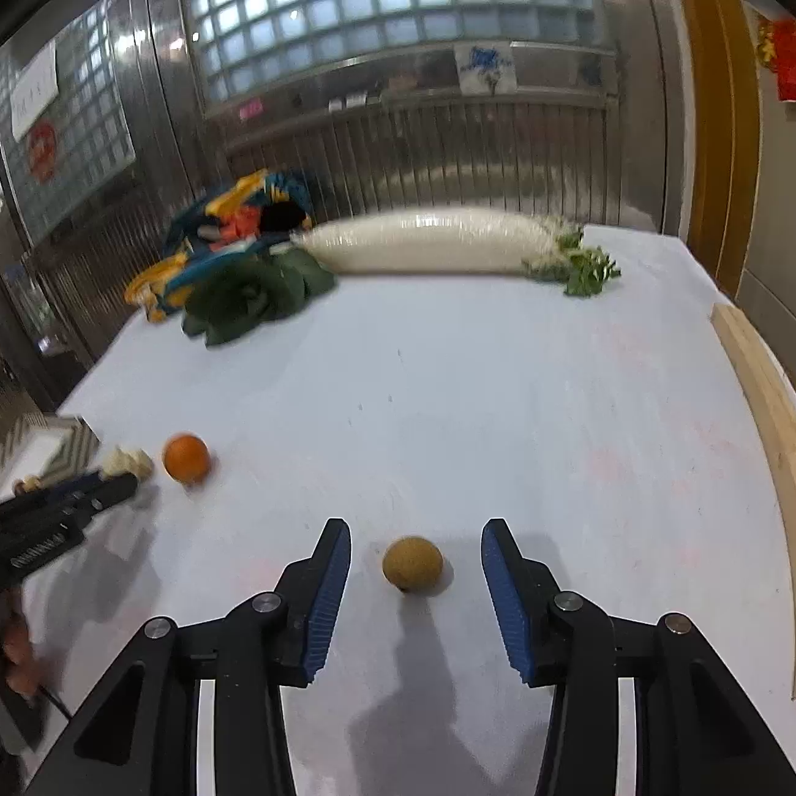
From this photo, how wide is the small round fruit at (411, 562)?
2.6 centimeters
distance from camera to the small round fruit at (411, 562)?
14.7 centimeters
